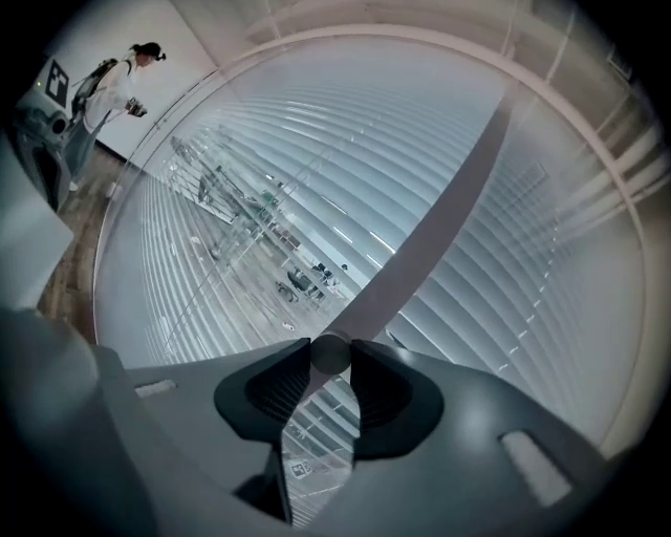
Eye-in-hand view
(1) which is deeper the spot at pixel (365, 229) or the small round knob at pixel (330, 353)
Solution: spot at pixel (365, 229)
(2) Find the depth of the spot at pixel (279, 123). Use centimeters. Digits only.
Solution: 25.5
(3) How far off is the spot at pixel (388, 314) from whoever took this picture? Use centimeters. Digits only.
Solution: 11.9
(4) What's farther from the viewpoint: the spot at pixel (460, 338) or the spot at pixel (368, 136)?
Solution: spot at pixel (368, 136)
